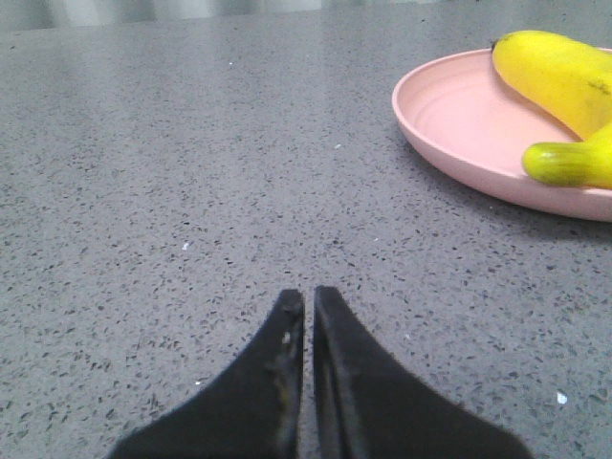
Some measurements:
Q: please estimate depth for the spot at pixel (578, 226)
A: I'd estimate 21.5 cm.
Q: How far into the scene is the banana @ (560, 82), counting from the camera?
A: The banana @ (560, 82) sits about 26.7 cm away.
Q: At what distance from the camera does the spot at pixel (300, 405) appear?
A: The camera is 15.2 cm from the spot at pixel (300, 405).
Q: Could you estimate how far the plate @ (459, 116) is from the camera?
A: About 30.9 cm from the camera.
Q: Tell me the distance from the viewpoint to the spot at pixel (397, 425).
A: Somewhere near 5.8 cm.
Q: Who is nearer to the camera, the spot at pixel (9, 41) or the spot at pixel (31, 177)?
A: The spot at pixel (31, 177) is nearer the lens.
